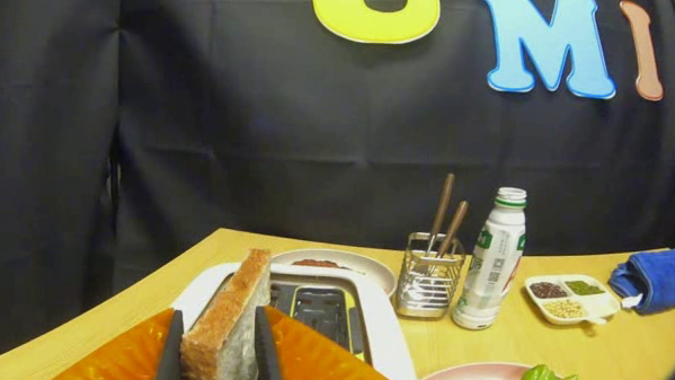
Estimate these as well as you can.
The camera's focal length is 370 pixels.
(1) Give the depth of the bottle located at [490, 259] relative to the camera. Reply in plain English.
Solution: Somewhere near 42.5 cm.
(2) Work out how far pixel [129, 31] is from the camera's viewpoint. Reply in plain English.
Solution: Estimated at 69.1 cm.
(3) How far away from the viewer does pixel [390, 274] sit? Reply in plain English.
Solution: That's 56.0 cm.
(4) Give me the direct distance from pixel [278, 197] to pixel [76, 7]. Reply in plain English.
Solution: The distance is about 65.5 cm.
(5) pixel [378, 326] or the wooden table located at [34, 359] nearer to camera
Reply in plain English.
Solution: pixel [378, 326]
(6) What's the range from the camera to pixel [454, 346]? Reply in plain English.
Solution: About 41.9 cm from the camera.
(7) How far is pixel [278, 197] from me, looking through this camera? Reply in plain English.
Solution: Approximately 76.6 cm.
